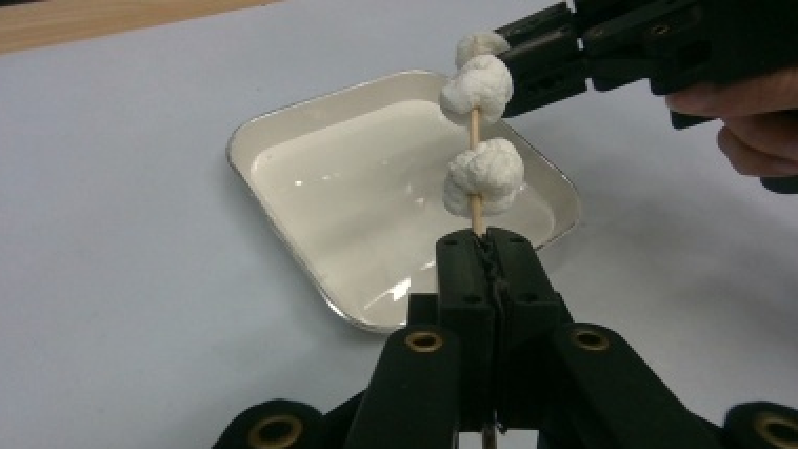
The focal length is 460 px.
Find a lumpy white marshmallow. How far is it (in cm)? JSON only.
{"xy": [487, 169], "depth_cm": 13.2}
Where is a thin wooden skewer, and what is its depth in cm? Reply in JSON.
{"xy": [476, 197], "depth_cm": 14.0}
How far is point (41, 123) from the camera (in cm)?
24.9
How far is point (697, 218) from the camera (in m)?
0.282
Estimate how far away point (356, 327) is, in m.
0.206
